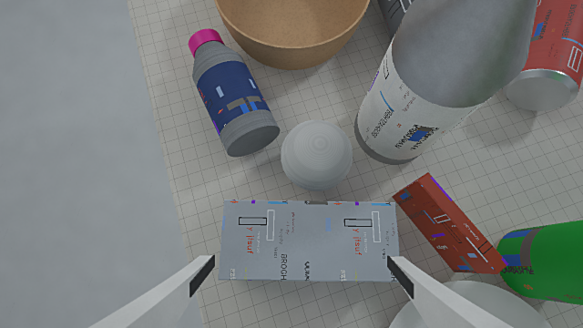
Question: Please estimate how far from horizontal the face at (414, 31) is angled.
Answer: Roughly 60 deg

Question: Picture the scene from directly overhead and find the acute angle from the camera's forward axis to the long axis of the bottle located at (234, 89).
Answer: Roughly 30 deg

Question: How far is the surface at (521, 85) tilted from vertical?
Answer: Roughly 0 deg

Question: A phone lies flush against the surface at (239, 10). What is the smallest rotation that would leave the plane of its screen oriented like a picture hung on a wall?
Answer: Roughly 90 deg

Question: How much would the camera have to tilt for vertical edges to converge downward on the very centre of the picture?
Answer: Roughly 17 deg

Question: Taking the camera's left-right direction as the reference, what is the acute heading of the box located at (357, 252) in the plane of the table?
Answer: Roughly 1 deg

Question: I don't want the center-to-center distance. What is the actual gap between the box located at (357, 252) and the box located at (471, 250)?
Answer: Roughly 2 centimeters

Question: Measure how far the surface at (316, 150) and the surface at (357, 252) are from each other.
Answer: Roughly 7 centimeters

